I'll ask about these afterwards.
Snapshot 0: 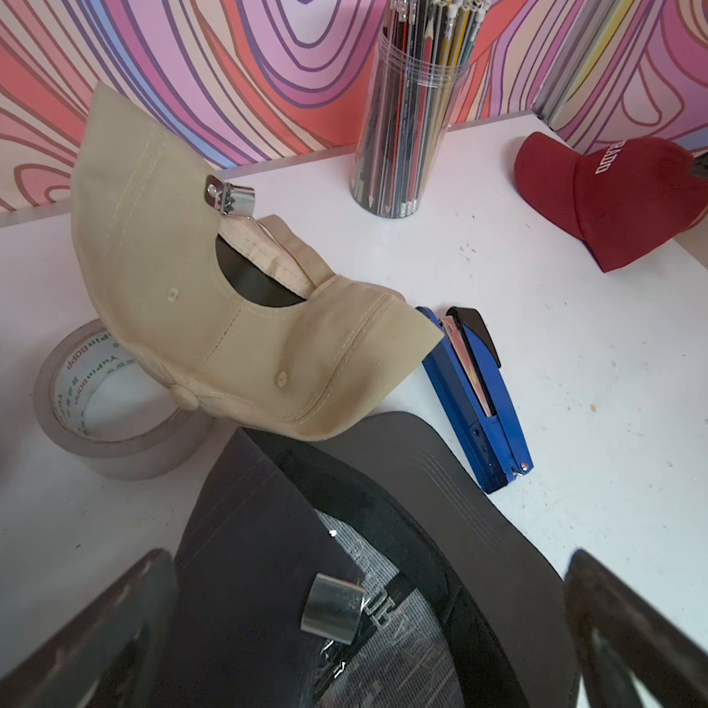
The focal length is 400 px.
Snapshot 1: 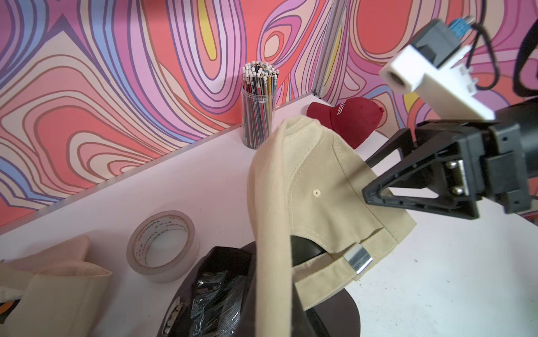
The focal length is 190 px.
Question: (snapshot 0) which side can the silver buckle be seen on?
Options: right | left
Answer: left

